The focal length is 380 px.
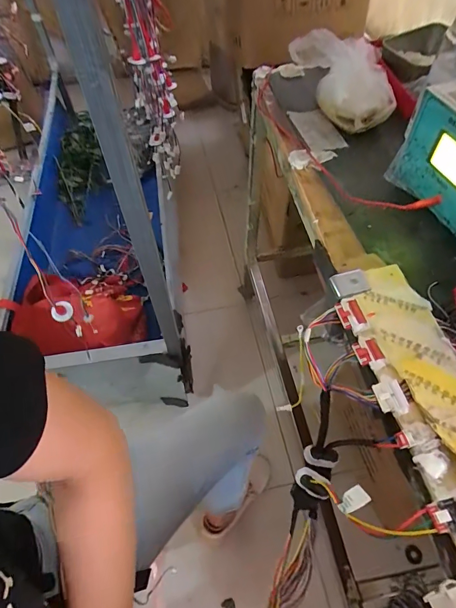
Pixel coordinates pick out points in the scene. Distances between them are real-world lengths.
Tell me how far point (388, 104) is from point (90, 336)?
0.88 metres

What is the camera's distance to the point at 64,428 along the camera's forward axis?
0.29 meters

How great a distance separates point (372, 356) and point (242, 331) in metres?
1.01

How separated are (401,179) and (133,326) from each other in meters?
0.81

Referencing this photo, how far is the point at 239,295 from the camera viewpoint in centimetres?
139.9

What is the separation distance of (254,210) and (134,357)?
515mm

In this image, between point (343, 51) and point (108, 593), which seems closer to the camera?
point (108, 593)

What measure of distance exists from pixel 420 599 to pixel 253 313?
3.700ft

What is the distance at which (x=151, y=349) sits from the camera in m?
0.87

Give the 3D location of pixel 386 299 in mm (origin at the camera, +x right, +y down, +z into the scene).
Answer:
(177, -5, 418)

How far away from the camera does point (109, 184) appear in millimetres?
1467

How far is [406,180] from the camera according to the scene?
1.662ft

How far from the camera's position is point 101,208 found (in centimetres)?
147.4

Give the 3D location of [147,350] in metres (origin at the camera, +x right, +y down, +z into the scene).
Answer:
(-0.186, 0.107, 0.871)

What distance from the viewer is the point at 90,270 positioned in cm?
121.8

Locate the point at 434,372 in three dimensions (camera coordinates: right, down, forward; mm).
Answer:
(201, 66, 367)

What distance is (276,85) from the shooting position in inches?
28.49

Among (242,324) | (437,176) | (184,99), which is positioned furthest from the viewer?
(184,99)

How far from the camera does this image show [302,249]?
44.77 inches

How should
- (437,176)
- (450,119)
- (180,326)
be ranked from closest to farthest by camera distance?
1. (450,119)
2. (437,176)
3. (180,326)

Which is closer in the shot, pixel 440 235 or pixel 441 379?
pixel 441 379

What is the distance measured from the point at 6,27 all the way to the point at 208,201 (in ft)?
2.39

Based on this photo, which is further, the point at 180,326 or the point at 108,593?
the point at 180,326
